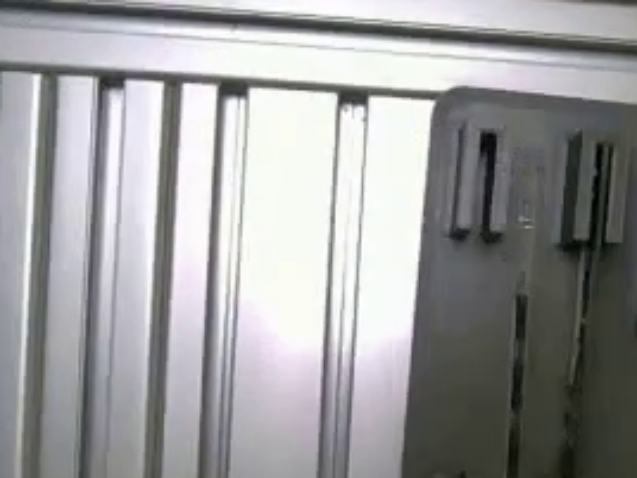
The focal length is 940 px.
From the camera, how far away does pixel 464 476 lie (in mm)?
282

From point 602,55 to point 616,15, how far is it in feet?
0.045

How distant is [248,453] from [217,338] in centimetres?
3.9

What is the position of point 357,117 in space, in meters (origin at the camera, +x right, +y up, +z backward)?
(0.014, 0.040, -0.320)

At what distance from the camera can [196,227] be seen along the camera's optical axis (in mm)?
316

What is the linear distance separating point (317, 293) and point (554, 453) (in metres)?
0.094

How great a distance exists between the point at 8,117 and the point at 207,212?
0.071 m

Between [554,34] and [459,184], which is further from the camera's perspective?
[554,34]

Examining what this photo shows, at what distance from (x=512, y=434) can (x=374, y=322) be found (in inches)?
2.29

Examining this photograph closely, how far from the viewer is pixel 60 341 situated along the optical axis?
314mm

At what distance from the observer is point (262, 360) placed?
0.311 metres

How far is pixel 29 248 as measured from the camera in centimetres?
31.7

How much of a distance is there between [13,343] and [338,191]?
11.7cm

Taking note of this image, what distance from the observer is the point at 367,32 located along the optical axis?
0.322 m

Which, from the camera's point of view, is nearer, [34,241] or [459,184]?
[459,184]

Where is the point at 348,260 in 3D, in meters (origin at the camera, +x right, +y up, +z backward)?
(0.010, -0.007, -0.314)

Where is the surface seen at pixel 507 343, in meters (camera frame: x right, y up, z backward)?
(0.061, -0.034, -0.298)

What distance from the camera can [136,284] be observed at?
0.315m

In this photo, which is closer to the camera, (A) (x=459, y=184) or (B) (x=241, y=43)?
(A) (x=459, y=184)

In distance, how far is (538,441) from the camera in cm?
29.4

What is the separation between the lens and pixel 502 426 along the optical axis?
295 mm
